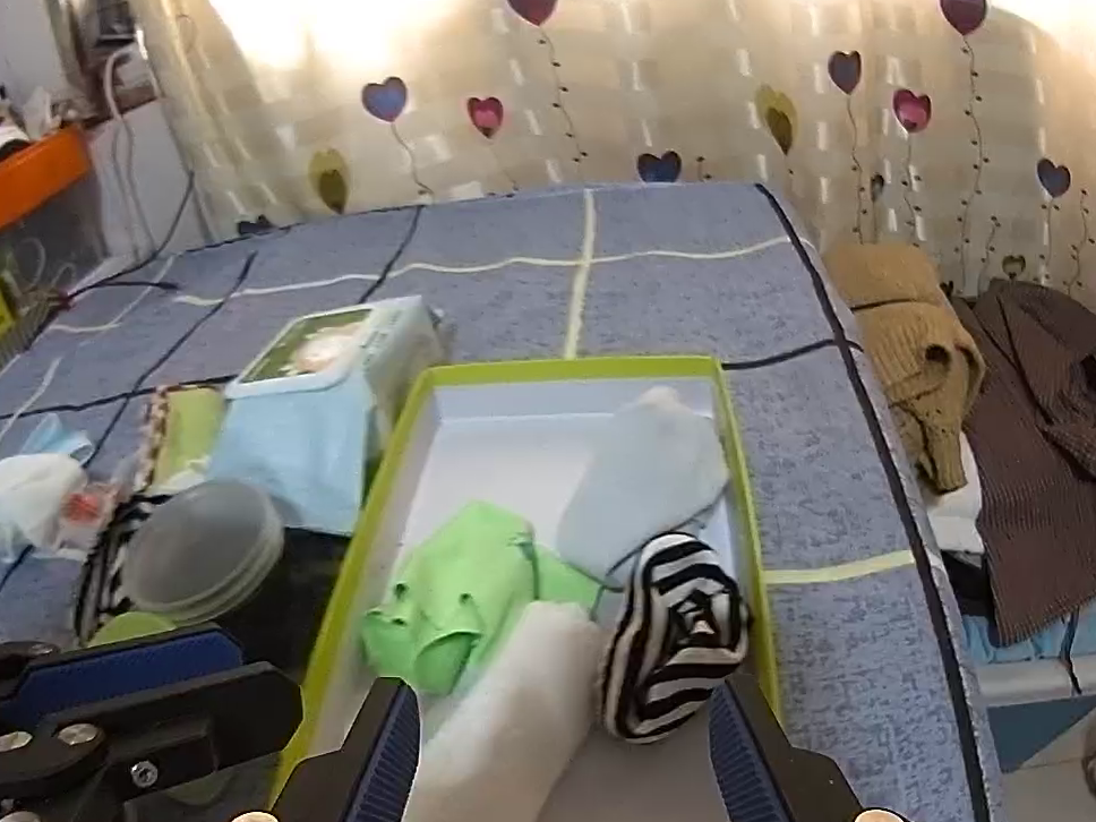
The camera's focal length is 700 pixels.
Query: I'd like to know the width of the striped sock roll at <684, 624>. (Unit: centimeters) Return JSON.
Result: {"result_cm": 4.2}
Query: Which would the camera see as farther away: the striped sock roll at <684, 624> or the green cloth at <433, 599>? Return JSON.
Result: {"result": "green cloth"}
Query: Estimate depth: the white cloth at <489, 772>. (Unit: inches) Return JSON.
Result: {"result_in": 8.0}
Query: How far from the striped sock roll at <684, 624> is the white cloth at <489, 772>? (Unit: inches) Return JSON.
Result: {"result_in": 3.1}
